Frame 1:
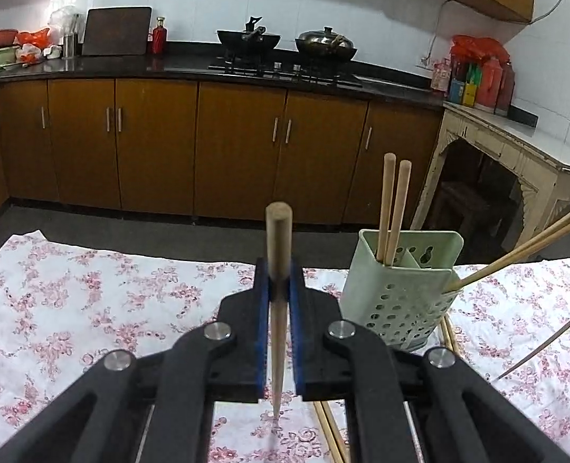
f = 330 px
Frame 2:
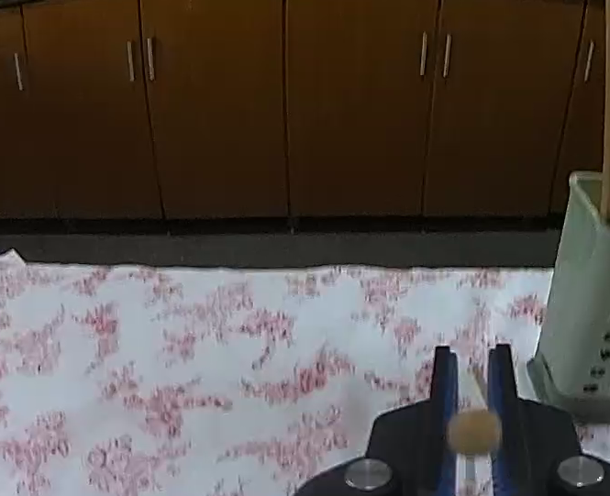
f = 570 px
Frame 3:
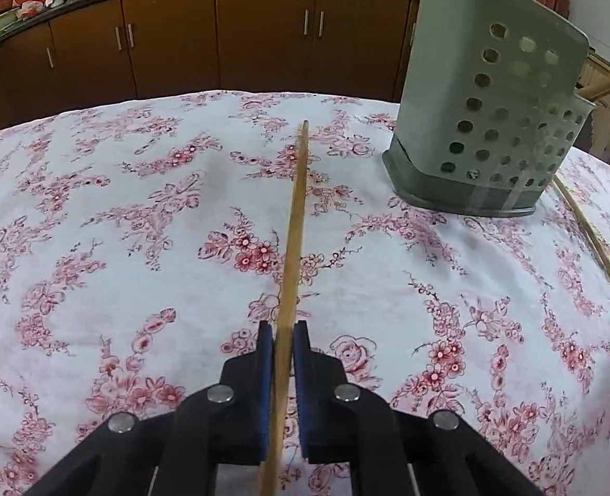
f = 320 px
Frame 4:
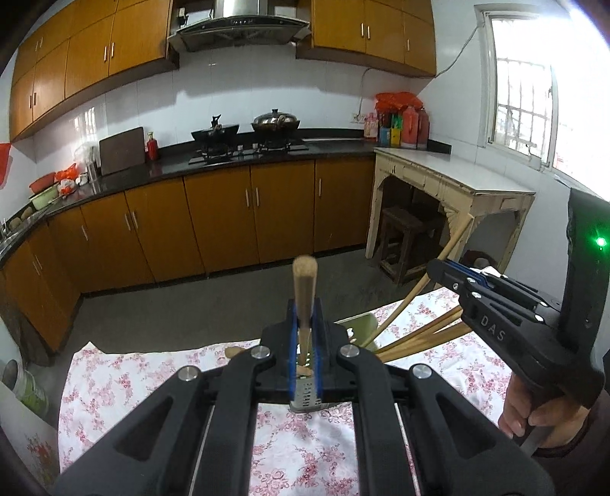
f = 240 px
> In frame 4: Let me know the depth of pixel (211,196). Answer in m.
1.233 meters
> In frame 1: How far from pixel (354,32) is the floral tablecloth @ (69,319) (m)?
1.985 meters
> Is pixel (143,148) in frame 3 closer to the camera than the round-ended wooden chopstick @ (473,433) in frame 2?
No
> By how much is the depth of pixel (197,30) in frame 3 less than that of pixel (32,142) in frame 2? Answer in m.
0.560 meters
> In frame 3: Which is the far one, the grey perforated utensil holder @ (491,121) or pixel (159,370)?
The grey perforated utensil holder @ (491,121)
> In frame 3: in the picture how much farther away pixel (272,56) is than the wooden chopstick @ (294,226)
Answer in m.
0.966 meters
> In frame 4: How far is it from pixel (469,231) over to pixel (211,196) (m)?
1.320 meters
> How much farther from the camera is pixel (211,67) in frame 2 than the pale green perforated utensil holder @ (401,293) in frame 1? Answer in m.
1.100 meters
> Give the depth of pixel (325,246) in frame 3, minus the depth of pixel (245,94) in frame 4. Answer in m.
-1.267 meters
